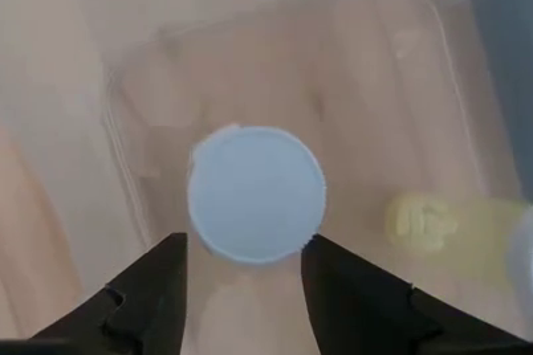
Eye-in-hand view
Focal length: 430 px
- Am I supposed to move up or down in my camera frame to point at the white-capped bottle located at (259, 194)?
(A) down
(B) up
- (B)
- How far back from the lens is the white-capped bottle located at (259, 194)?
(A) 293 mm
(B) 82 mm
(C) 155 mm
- (B)
